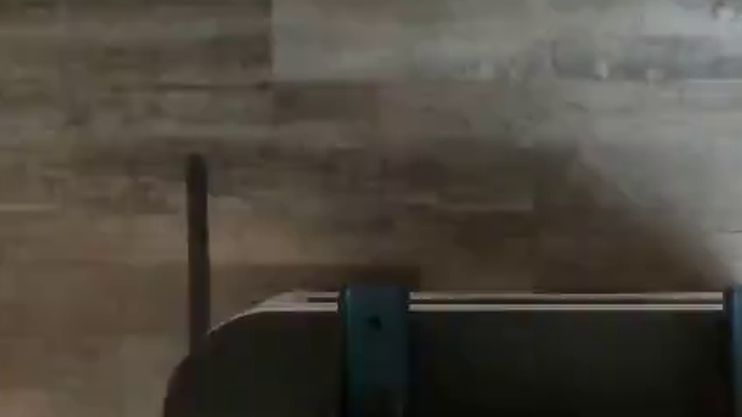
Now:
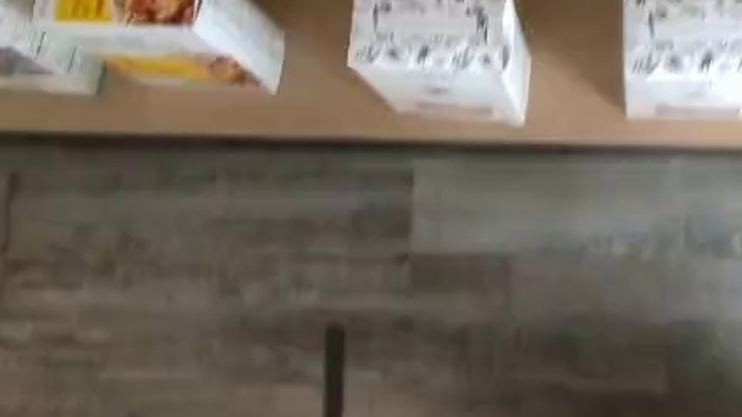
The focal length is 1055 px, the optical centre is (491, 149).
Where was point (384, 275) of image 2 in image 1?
[245, 103]
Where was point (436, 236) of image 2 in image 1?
[299, 63]
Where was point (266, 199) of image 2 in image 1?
[114, 25]
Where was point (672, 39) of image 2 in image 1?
out of view
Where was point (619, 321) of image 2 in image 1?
[485, 144]
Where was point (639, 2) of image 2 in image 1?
out of view
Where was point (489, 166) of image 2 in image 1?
out of view
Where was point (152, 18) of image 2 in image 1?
out of view
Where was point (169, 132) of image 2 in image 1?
out of view
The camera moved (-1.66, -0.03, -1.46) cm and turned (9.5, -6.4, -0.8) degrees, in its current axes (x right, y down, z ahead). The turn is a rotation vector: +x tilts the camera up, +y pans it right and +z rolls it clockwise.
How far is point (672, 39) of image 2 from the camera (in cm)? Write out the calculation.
Match in image 1: out of view, so can't triangulate
Depth by eye ≈ 77.7 cm
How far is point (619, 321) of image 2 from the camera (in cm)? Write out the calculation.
Match in image 1: (485, 144)
Lens distortion: small
Without the rotation = (485, 144) rotated by (-9.5, 6.4, 0.8) degrees = (603, 322)
Parallax in x = 603 - 619 = -16 px
Pixels from centre = 603 - 491 = 112 px
Depth = (focal length × move right - pixels from centre × move ahead) / parallax = (1055 × (-1.66) - 112 × (-1.46)) / (-16) = (-1751.3 - (-163.52)) / (-16) = -1587.78 / (-16) = 99.2 cm
